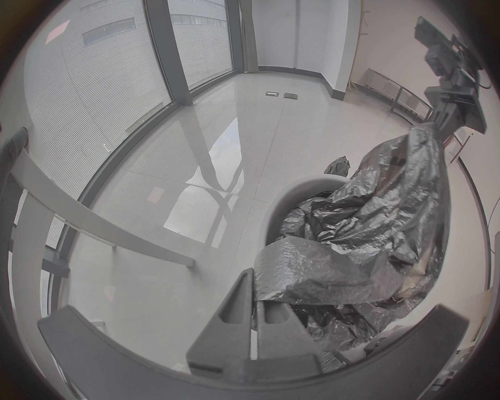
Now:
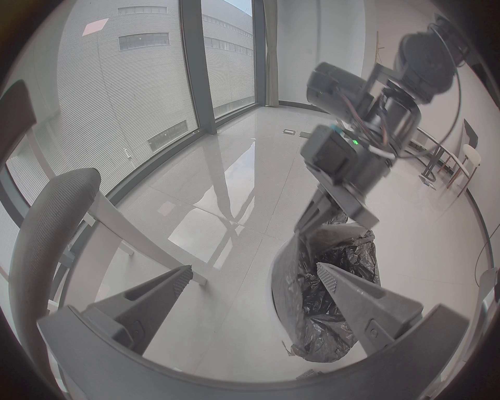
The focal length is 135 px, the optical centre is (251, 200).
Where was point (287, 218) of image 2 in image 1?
[281, 180]
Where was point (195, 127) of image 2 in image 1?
[169, 101]
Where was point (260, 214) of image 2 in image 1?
[250, 179]
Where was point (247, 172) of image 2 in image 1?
[231, 137]
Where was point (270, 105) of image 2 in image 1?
[250, 71]
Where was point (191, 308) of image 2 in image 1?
[188, 295]
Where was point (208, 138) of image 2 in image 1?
[184, 110]
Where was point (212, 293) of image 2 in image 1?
[207, 274]
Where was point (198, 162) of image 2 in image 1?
[176, 137]
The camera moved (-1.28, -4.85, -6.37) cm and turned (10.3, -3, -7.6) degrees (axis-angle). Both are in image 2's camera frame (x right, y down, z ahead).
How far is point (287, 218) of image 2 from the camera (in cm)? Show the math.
In image 1: (281, 180)
Lens distortion: small
With the camera's turn undone = (281, 180) rotated by (-10.3, 3, 7.6) degrees = (289, 209)
Shift in y = 209 - 218 = -9 px, too small to triangulate
Estimated depth ≈ 56.2 cm
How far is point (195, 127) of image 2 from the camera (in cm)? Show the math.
In image 1: (169, 101)
Lens distortion: too large to triangulate
Estimated depth ≈ 118.5 cm
